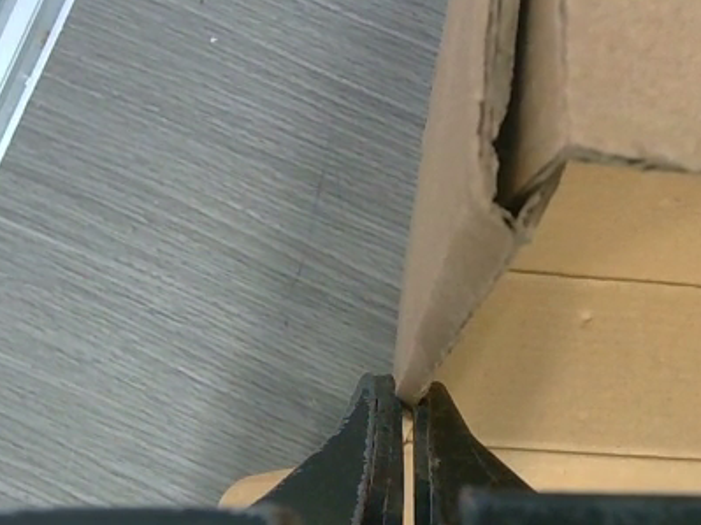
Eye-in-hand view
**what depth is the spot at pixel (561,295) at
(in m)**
around 0.228m

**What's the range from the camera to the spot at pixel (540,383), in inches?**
around 8.9in

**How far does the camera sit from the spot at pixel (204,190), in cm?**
around 26.4cm

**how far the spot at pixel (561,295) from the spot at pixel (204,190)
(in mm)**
around 135mm

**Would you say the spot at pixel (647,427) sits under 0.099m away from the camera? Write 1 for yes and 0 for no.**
0

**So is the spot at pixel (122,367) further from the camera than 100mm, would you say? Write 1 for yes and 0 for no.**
1

